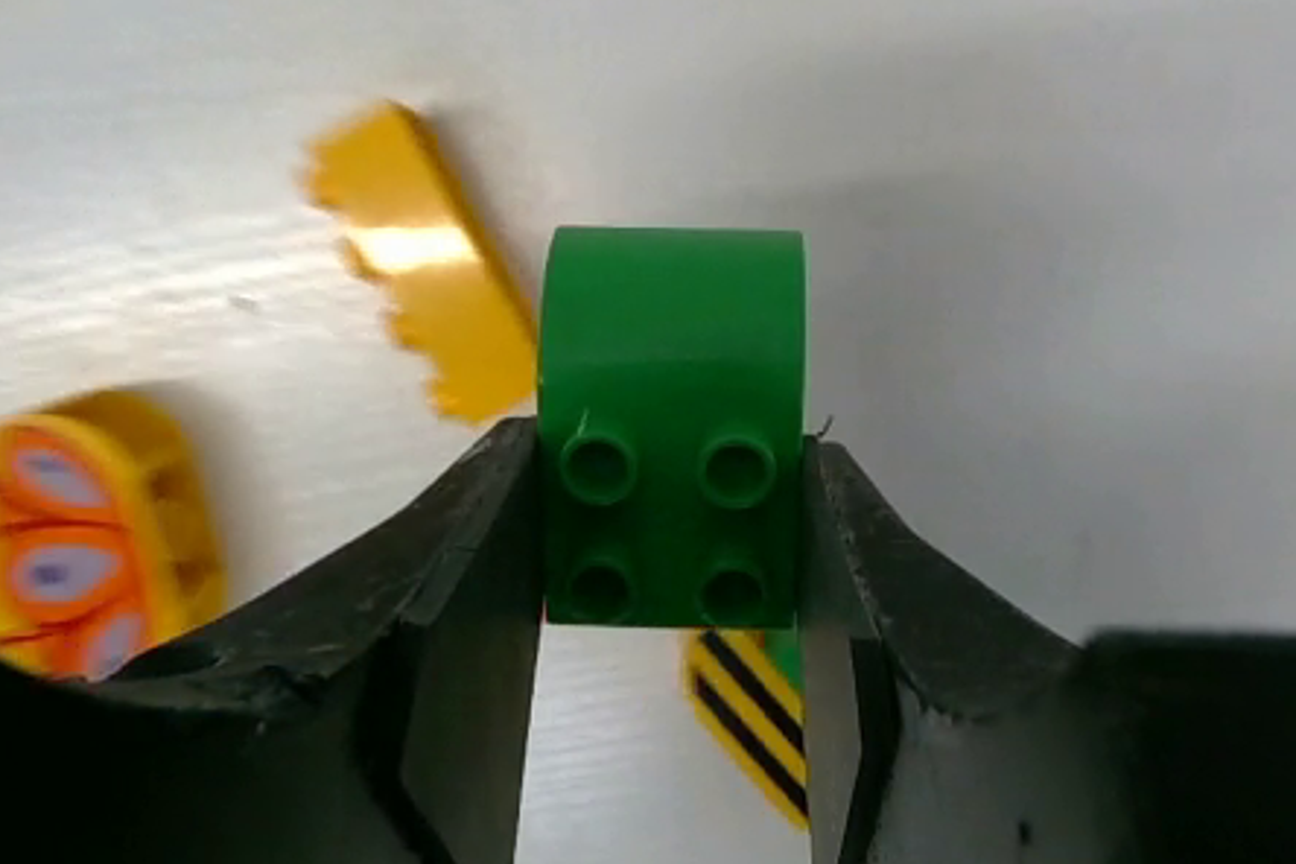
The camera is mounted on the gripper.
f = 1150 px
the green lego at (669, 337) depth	14.6 cm
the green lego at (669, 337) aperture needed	3.3 cm
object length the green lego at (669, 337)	5.2 cm
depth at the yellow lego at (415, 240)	21.9 cm
